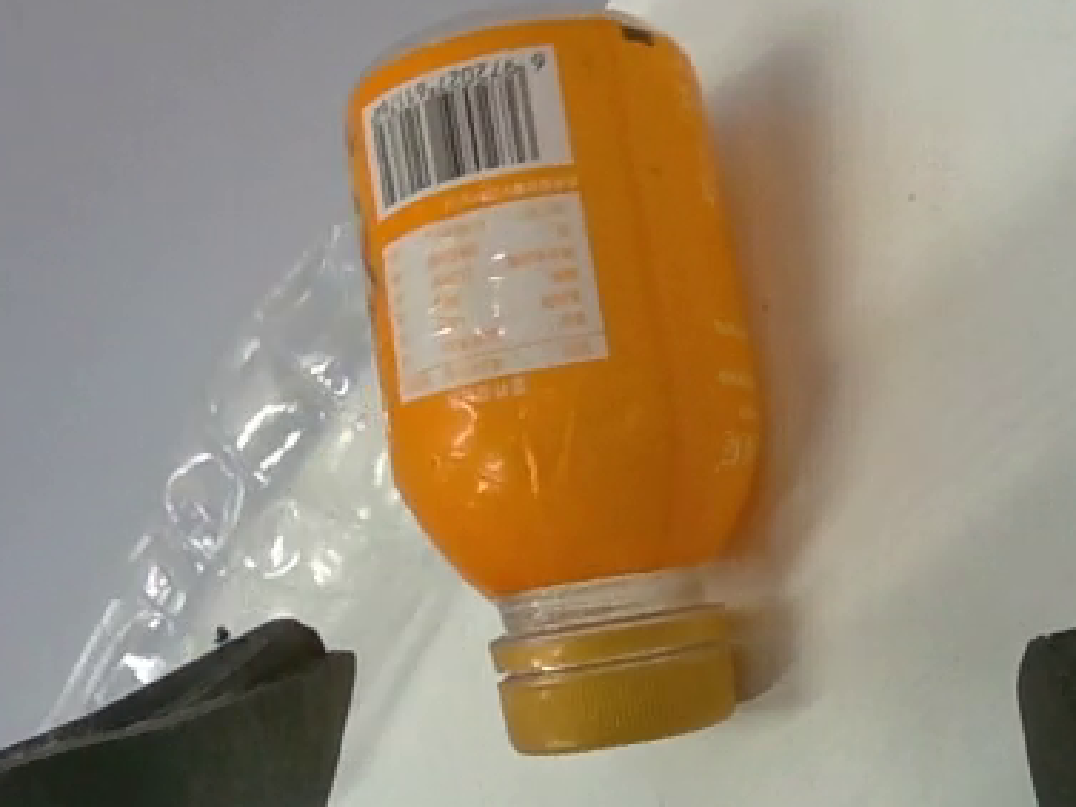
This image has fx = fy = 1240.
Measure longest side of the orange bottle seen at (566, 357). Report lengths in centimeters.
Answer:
11.3 centimeters end to end.
